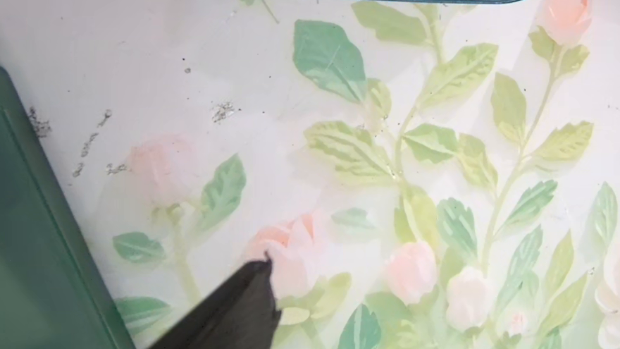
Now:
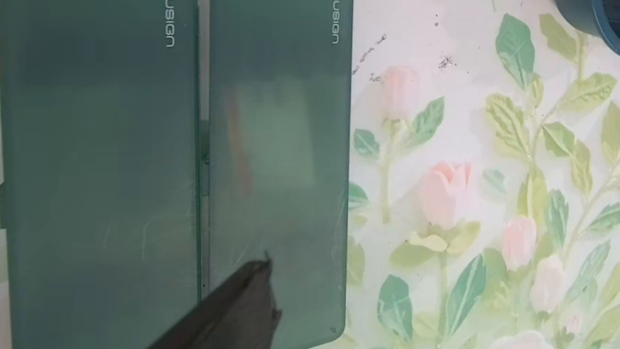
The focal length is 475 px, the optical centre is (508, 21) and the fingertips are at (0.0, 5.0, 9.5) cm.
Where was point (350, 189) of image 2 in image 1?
[132, 308]
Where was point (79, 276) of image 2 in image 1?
out of view
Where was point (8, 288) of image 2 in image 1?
out of view
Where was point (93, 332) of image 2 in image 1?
out of view
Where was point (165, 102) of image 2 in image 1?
out of view
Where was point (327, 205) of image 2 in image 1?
[93, 345]
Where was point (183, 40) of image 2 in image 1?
out of view
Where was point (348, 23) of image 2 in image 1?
[15, 127]
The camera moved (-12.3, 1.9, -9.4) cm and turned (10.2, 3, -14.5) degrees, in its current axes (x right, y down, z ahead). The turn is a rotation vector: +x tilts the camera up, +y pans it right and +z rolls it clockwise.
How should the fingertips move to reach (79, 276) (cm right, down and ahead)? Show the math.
Same point in image 1: out of view, so can't triangulate
Depth ~ 20.9 cm
Right of the camera ~ -18.9 cm
Down from the camera ~ 10.5 cm
From the fingertips = (right, down, depth) - fingertips = (-18.9, 10.5, 20.9) - (0.0, 5.0, 9.5) = (-18.9, 5.5, 11.4) cm
Would the fingertips close on that exact spot? no
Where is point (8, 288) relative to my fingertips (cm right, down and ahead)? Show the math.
Same point in image 1: out of view, so can't triangulate
Depth ~ 19.8 cm
Right of the camera ~ -20.9 cm
Down from the camera ~ 10.5 cm
From the fingertips = (right, down, depth) - fingertips = (-20.9, 10.5, 19.8) - (0.0, 5.0, 9.5) = (-20.9, 5.5, 10.3) cm
Would the fingertips close on that exact spot? no
